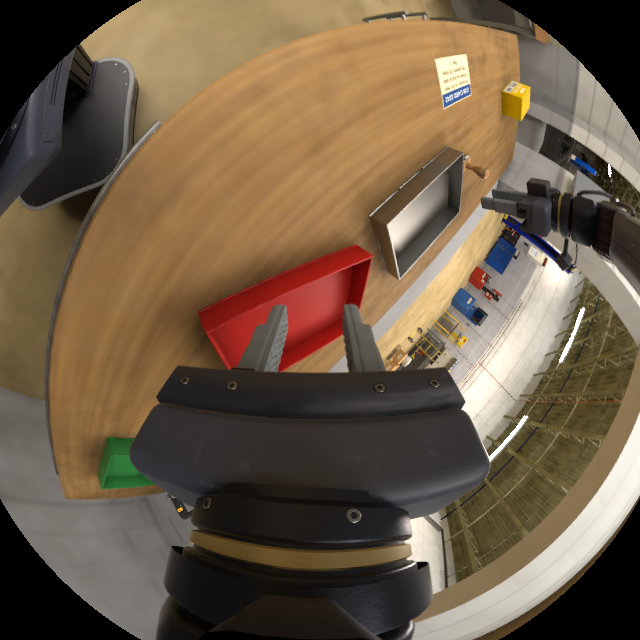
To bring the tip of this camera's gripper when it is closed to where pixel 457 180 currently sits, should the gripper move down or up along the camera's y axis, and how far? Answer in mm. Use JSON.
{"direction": "up", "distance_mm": 302}

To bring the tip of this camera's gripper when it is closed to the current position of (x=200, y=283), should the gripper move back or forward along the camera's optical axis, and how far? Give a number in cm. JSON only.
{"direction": "forward", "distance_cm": 5.6}

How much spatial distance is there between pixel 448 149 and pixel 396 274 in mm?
295

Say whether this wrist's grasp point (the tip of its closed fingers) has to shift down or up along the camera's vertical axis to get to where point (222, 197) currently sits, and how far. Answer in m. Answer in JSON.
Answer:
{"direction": "up", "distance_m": 0.113}

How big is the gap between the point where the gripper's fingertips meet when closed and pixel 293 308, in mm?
191

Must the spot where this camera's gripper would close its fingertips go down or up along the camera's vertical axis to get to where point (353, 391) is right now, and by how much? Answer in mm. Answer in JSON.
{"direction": "down", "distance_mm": 26}

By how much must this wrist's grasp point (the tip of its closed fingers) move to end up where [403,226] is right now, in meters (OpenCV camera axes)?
(0.168, -0.181, 0.224)

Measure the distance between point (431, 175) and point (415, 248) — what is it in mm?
185

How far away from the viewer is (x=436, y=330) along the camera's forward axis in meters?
7.875

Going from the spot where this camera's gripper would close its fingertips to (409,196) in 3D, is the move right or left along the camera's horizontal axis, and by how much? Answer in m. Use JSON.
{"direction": "right", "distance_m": 0.146}

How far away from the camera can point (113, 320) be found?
6.47 inches

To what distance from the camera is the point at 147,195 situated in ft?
0.408

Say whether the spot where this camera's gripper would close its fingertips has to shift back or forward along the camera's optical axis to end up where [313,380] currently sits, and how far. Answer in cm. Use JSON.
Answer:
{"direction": "back", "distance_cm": 9.0}

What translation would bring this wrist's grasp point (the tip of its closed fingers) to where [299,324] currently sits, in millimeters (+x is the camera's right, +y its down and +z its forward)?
(-33, 11, 227)

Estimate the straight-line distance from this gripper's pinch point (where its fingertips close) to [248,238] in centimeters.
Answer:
12.9

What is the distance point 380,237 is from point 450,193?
26.9cm

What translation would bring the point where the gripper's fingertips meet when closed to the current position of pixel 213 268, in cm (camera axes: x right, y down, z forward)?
(-11.3, -5.4, 5.5)

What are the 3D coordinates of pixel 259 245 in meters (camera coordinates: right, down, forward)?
(-0.070, -0.086, 0.239)

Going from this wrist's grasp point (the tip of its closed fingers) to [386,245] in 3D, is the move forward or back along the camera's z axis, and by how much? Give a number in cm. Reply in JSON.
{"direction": "forward", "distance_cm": 19.0}

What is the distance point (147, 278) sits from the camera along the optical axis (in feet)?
0.562
